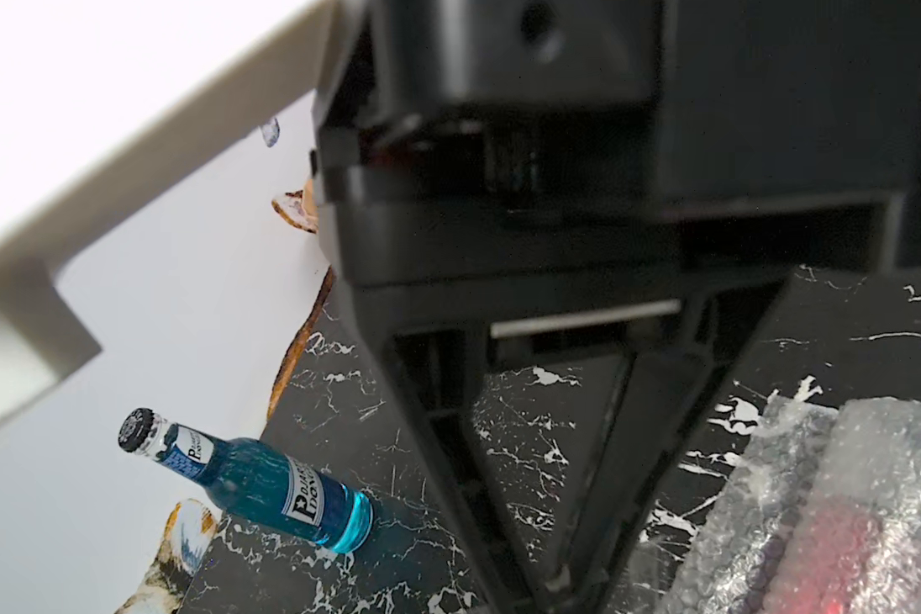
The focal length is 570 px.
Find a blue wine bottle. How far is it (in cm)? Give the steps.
Pixel: (260, 484)
Endpoints: (125, 418), (365, 537)
Span in the image = √((365 - 125)² + (537 - 418)²) = 268 px
True span ≈ 20.9 cm
Depth = focal length · true span / span in the image = 570 · 20.9 / 268 = 44.5 cm
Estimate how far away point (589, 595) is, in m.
0.108
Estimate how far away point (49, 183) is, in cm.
6.1
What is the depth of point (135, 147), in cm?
6.3
